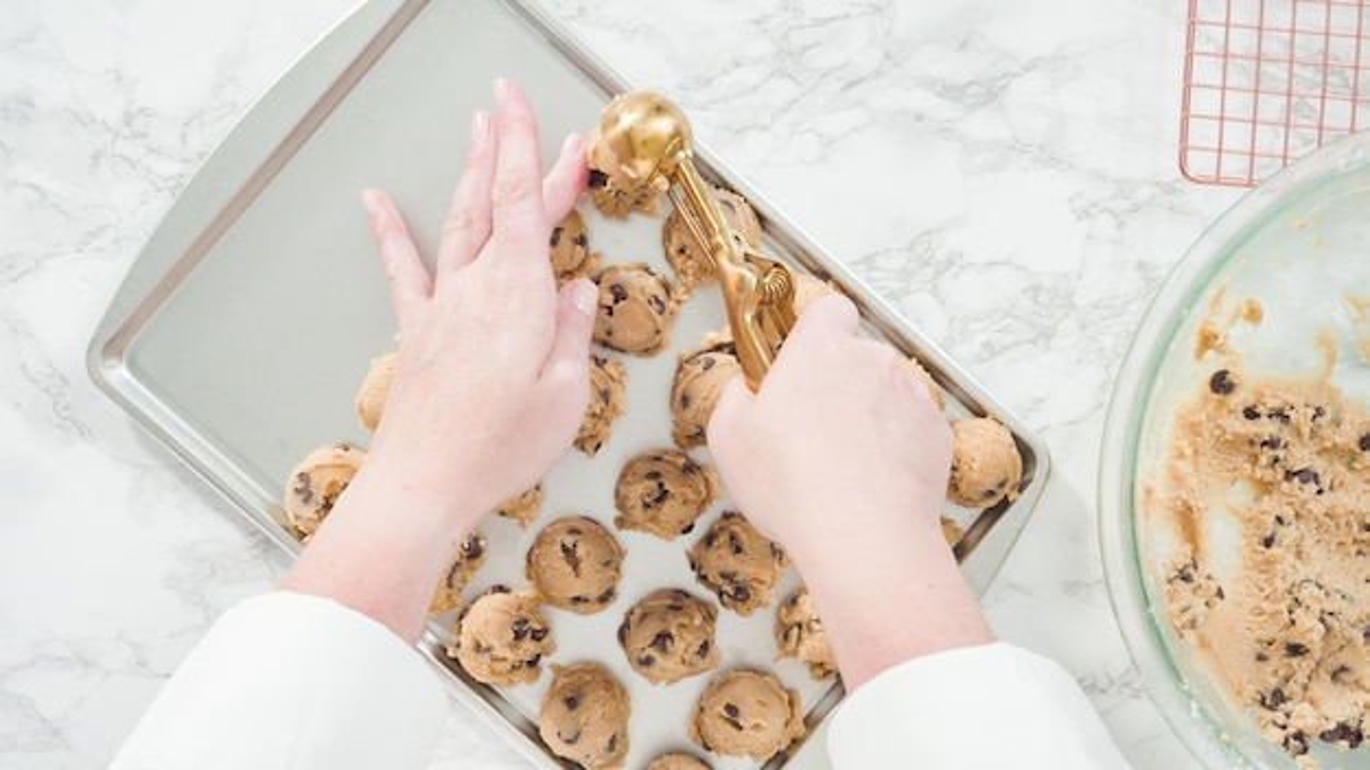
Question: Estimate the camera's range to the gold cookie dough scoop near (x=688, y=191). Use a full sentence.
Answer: From the viewpoint of this photo, the gold cookie dough scoop near (x=688, y=191) is 76.0 centimeters away.

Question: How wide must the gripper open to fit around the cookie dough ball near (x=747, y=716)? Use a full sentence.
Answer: Measured across, the cookie dough ball near (x=747, y=716) comes to 4.5 centimeters.

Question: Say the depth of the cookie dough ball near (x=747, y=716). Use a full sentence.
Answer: The cookie dough ball near (x=747, y=716) appears at a camera distance of 79.3 centimeters.

